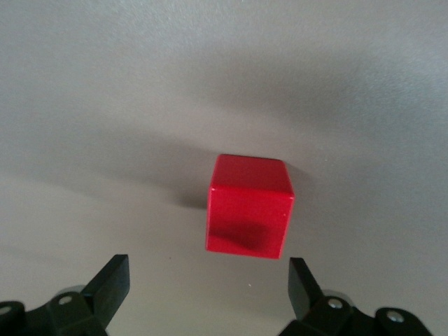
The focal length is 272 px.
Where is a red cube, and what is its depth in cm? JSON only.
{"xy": [250, 206], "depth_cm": 16.5}
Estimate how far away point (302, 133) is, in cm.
19.1
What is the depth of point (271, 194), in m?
0.161
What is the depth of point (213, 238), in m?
0.176
